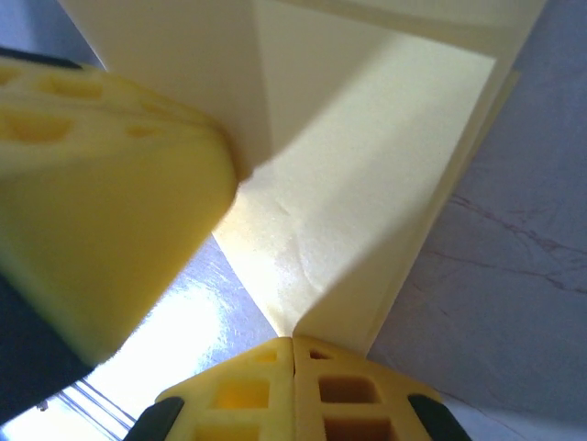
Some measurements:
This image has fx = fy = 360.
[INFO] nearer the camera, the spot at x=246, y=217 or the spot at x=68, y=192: the spot at x=68, y=192
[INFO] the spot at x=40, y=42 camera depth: 8.9 cm
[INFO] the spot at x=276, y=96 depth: 6.1 cm
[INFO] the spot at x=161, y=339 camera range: 12.9 cm
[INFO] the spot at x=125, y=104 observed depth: 6.2 cm
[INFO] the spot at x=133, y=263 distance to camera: 5.3 cm
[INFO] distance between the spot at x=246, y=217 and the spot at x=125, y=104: 3.2 cm
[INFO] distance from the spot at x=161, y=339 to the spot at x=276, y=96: 10.3 cm
